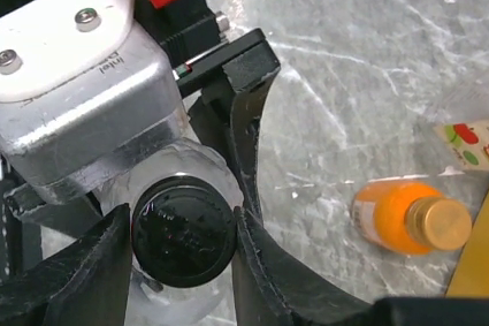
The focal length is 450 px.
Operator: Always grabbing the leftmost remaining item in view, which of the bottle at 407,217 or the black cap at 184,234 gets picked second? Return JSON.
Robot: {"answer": "the bottle"}
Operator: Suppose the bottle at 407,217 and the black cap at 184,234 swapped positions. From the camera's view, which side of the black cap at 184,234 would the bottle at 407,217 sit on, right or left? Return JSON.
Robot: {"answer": "left"}
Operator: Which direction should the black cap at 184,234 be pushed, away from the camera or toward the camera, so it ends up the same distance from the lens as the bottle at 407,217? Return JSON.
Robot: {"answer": "away from the camera"}
